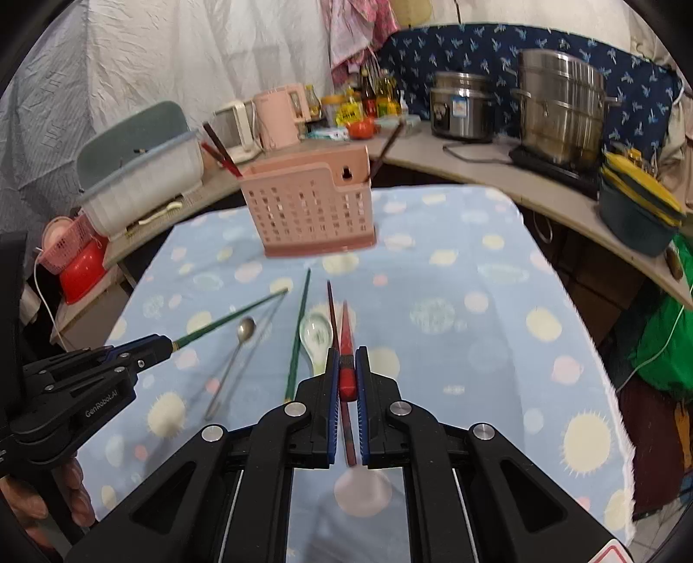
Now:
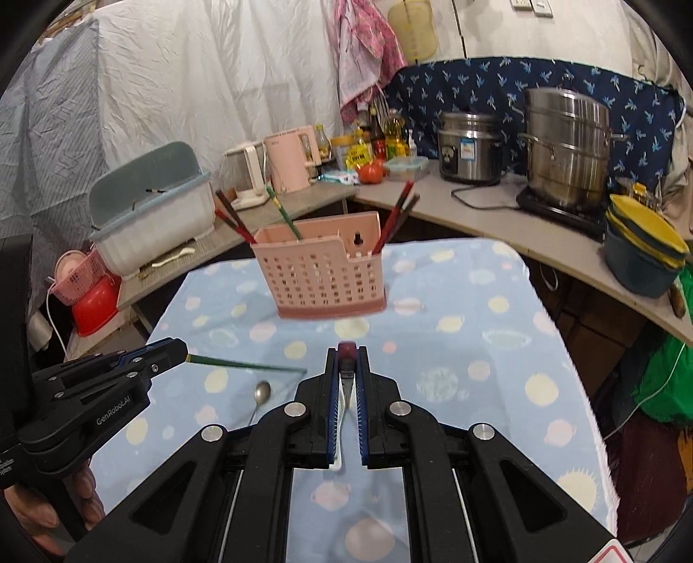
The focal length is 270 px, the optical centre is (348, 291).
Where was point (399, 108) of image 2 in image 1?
[391, 70]
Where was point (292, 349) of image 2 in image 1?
[278, 285]
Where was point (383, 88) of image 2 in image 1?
[375, 51]
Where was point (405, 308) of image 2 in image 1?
[396, 244]
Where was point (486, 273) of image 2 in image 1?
[479, 214]
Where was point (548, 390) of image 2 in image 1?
[550, 326]
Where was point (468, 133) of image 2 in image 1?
[460, 91]
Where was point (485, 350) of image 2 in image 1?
[481, 282]
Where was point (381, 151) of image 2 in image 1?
[372, 111]
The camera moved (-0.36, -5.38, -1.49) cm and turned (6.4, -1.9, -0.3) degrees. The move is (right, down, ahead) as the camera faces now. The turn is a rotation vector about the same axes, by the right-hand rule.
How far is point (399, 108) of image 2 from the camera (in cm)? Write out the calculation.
Same point in image 1: (391, 70)
Lens distortion: too large to triangulate
Depth by eye ≈ 116.2 cm
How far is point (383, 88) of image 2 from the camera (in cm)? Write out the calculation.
Same point in image 1: (375, 51)
Lens distortion: too large to triangulate
Depth by eye ≈ 109.3 cm
